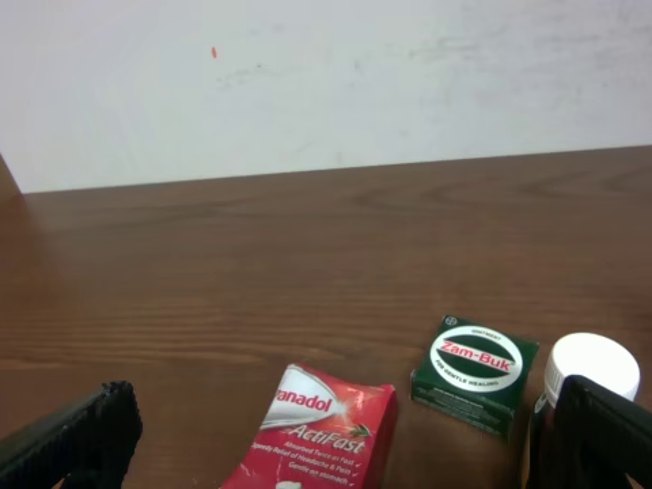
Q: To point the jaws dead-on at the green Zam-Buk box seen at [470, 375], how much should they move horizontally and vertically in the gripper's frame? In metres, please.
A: 0.083 m to the right, 0.116 m down.
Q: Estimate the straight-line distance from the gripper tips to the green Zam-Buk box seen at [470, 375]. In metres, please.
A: 0.196 m.
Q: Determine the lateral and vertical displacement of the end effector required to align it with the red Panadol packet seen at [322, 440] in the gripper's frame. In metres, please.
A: 0.005 m to the left, 0.120 m down.
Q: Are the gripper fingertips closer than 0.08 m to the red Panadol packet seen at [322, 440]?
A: Nope.
